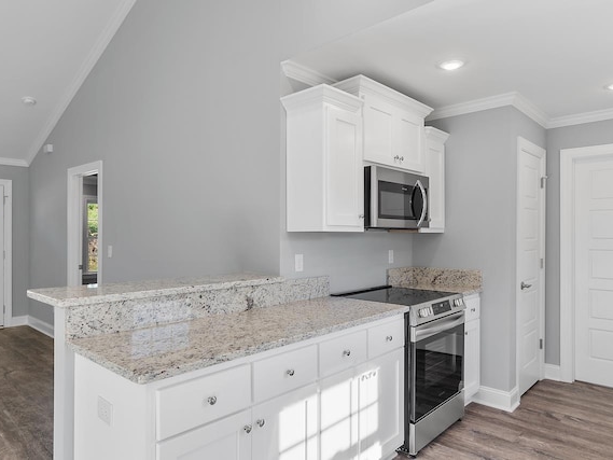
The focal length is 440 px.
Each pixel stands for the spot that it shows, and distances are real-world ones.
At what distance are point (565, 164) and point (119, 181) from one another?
14.0 feet

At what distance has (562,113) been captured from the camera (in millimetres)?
3811

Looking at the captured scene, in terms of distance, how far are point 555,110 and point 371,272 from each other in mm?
2137

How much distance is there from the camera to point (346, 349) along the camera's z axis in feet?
7.22

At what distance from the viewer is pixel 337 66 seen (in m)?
2.79

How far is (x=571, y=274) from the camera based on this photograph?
394 cm

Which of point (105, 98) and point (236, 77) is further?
point (105, 98)

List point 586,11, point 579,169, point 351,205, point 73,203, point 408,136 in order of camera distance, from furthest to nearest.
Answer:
point 73,203 > point 579,169 > point 408,136 > point 351,205 > point 586,11

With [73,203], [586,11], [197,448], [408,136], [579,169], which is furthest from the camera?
[73,203]

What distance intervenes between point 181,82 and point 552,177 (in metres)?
3.43

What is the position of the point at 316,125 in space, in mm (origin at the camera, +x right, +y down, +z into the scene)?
(59, -628, 2613)

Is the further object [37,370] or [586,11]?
[37,370]

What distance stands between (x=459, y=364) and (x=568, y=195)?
202 cm

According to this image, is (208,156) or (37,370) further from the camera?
(37,370)

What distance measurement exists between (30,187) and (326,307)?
5.53 m

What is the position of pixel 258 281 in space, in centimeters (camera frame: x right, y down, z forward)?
(-28, 30, 257)

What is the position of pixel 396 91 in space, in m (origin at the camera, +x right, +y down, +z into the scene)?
(0.67, -1.02, 3.20)

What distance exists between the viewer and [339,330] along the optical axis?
2.17 metres

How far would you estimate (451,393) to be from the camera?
2970mm

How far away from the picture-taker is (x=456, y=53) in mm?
2595

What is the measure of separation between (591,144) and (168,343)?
12.8 feet

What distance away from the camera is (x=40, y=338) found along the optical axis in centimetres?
545

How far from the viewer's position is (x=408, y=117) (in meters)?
3.23
